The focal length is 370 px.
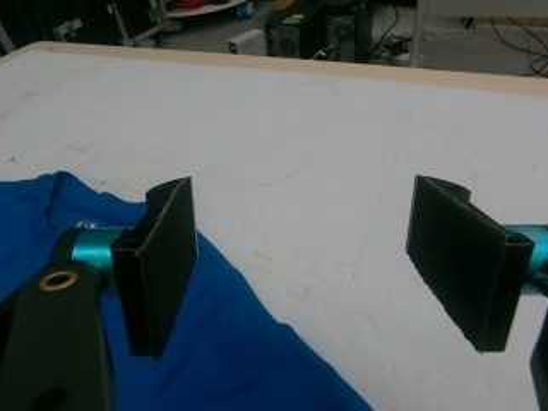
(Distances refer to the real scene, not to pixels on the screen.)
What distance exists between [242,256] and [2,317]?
19.0cm

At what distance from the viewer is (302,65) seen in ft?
1.515

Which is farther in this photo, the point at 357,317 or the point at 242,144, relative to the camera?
the point at 242,144

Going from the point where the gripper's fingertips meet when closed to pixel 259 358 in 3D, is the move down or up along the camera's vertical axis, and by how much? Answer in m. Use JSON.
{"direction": "down", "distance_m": 0.073}

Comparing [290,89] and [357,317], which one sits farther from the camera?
[290,89]

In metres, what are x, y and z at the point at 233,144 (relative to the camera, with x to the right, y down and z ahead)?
(-0.038, -0.058, 0.352)

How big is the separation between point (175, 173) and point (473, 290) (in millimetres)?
285

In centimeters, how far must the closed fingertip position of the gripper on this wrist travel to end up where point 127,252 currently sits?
5.5

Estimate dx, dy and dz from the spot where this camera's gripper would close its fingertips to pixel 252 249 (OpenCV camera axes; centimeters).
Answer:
(-2.1, 2.4, 14.4)

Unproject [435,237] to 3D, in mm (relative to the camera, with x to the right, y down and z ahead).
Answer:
(40, 8, 94)

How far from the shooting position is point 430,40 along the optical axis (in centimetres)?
207.5

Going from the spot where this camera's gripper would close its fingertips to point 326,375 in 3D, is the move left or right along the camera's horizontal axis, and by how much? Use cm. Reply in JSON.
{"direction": "right", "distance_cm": 1.9}

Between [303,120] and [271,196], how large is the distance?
0.365 feet

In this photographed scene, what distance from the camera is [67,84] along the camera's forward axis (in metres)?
0.513

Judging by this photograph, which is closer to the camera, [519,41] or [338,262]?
[338,262]

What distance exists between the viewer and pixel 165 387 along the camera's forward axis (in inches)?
7.40

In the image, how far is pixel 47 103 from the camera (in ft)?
1.563

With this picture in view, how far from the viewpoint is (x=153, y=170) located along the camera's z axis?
1.107ft

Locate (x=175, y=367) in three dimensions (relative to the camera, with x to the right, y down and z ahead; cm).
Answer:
(-5.2, 8.6, 19.5)

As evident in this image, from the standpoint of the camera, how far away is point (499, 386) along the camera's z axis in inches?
7.01

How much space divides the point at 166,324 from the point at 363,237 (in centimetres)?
19.2

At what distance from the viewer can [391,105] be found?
37.0cm

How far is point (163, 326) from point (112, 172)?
11.78 inches

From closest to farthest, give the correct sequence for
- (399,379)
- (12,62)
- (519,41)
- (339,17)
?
(399,379) < (12,62) < (339,17) < (519,41)

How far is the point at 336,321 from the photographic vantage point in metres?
0.211

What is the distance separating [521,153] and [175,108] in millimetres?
337

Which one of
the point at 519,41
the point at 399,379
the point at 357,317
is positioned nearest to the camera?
the point at 399,379
